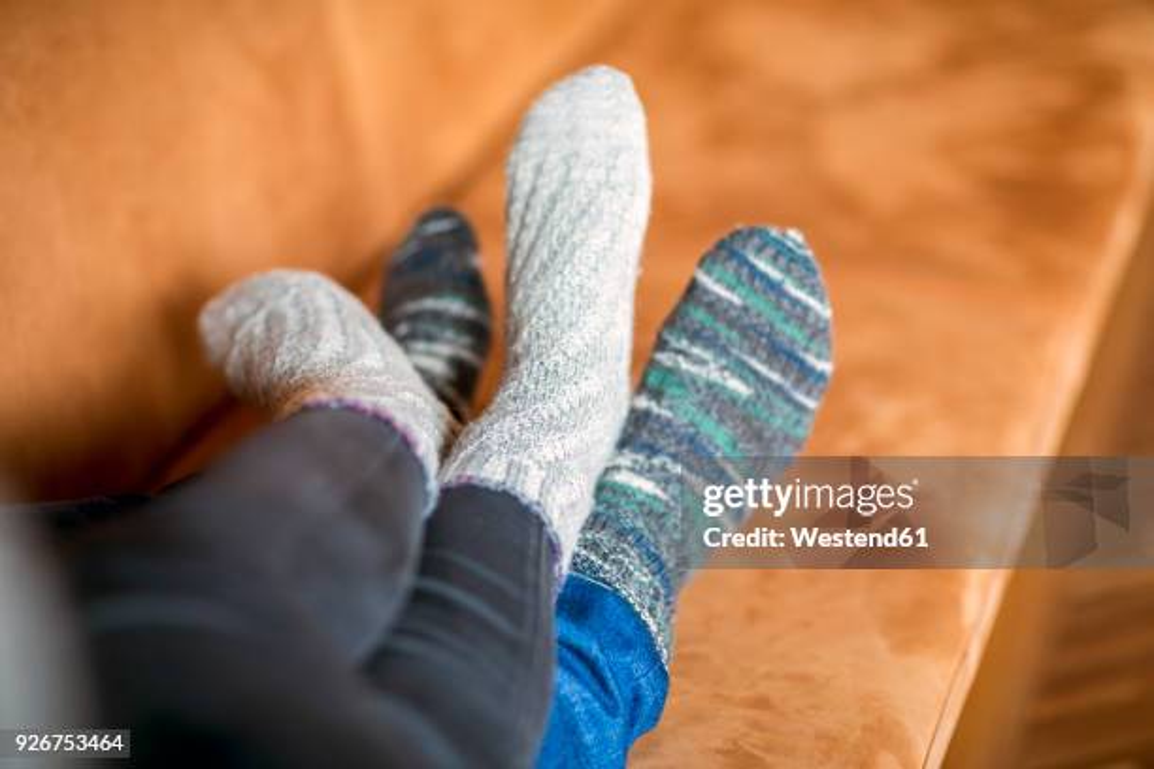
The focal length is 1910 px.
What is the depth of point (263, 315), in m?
1.069
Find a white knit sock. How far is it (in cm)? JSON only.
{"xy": [566, 300], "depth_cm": 105.9}
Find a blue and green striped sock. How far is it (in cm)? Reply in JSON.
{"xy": [709, 417], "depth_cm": 111.7}
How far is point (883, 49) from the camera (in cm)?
141.0
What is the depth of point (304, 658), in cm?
74.9
